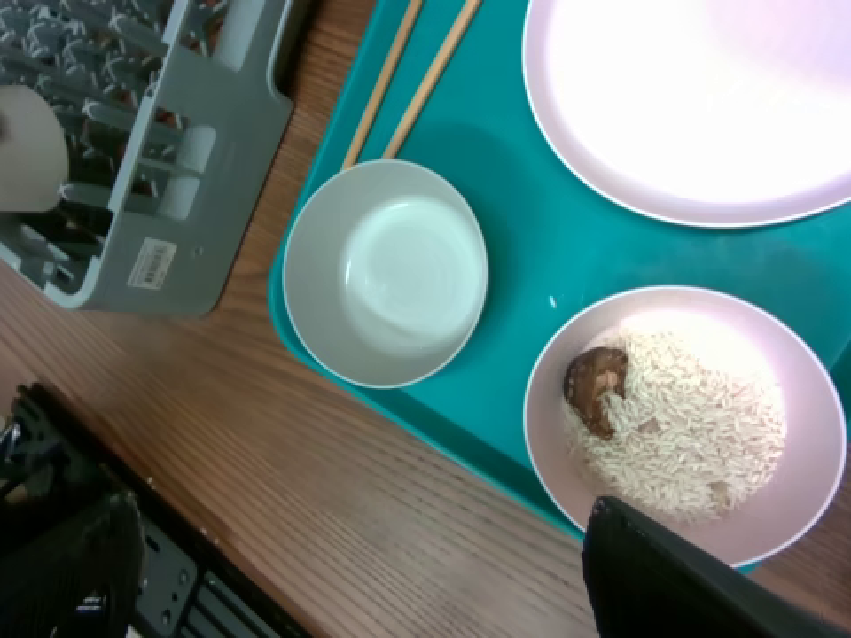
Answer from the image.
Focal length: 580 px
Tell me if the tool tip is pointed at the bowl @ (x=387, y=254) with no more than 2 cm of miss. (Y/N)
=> N.
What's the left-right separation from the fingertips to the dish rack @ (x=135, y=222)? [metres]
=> 0.132 m left.
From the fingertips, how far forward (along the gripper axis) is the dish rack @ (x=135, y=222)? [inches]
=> 9.9 in.
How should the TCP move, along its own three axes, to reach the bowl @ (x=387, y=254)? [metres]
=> 0.015 m right / 0.039 m down / 0.259 m forward.
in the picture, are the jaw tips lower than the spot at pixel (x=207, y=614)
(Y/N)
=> N.
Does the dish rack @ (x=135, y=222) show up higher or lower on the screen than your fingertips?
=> Higher.
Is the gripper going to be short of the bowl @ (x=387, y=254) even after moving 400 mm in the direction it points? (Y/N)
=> N.
